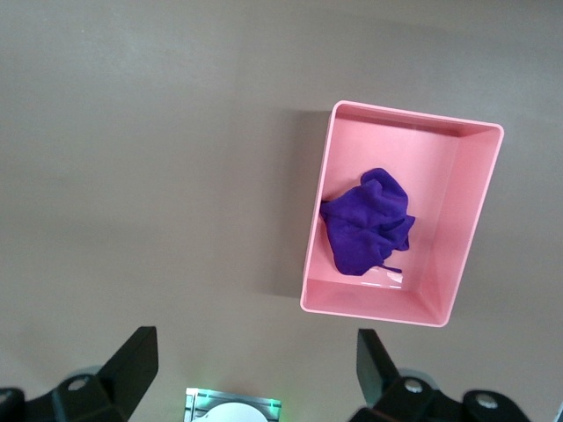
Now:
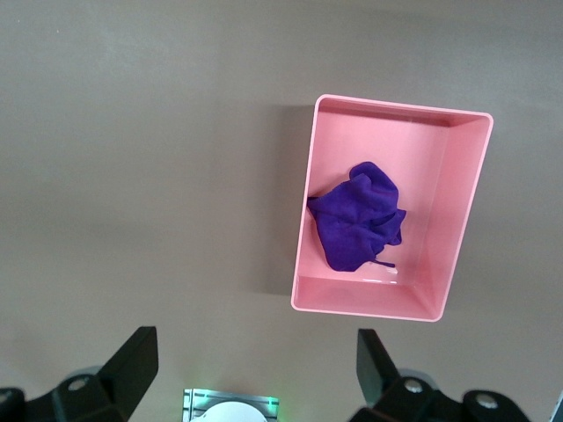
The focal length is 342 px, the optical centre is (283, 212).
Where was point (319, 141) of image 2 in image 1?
[332, 146]
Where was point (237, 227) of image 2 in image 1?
[248, 228]
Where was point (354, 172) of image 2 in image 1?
[366, 178]
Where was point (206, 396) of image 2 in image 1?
[208, 397]
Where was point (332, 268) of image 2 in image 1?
[340, 272]
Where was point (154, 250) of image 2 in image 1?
[165, 247]
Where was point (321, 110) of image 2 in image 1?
[337, 116]
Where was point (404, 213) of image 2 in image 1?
[413, 219]
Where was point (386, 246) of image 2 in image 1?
[394, 251]
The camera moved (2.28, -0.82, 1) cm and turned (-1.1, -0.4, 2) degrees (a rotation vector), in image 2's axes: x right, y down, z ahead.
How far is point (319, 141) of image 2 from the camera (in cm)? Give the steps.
Same point in image 1: (332, 146)
Lens distortion: small
With the camera's turn undone = (332, 146) rotated by (1.1, 0.4, -2) degrees = (332, 137)
Parallax in x = 332 − 319 = 13 px
Pixels from centre = 332 − 283 = 49 px
Depth = (focal length × move right − pixels from centre × move ahead) / parallax = (342 × 2.28 − 49 × 1) / 13 = (779.76 − 49) / 13 = 730.76 / 13 = 56.2 cm
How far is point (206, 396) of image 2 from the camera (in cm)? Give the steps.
Same point in image 1: (208, 397)
Lens distortion: small
With the camera's turn undone = (208, 397) rotated by (1.1, 0.4, -2) degrees = (218, 391)
Parallax in x = 218 − 206 = 12 px
Pixels from centre = 218 − 283 = -65 px
Depth = (focal length × move right − pixels from centre × move ahead) / parallax = (342 × 2.28 − (-65) × 1) / 12 = (779.76 − (-65)) / 12 = 844.76 / 12 = 70.4 cm
